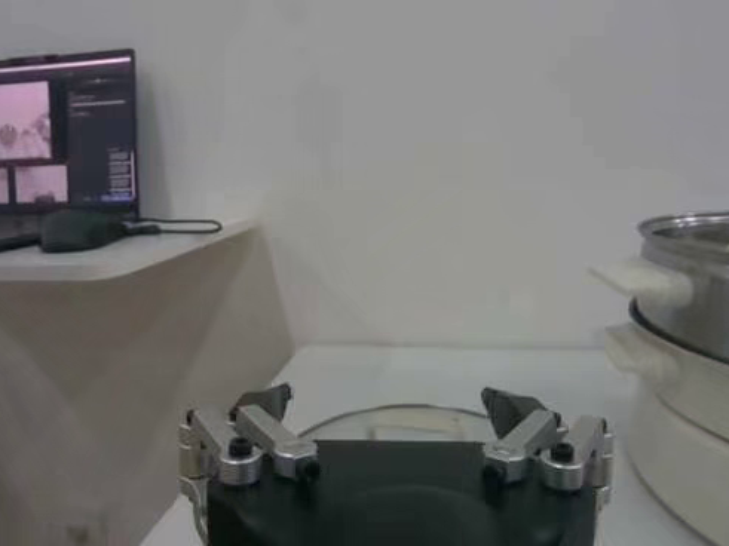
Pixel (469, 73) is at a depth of 65.9 cm.
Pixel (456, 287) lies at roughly 72.4 cm from the camera.
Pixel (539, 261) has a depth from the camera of 69.3 cm.
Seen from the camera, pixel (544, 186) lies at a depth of 67.1 cm.
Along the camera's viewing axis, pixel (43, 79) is 75.0 cm out.
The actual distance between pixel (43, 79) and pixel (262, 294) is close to 46.9 cm.
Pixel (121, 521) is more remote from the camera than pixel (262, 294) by 16.9 cm.
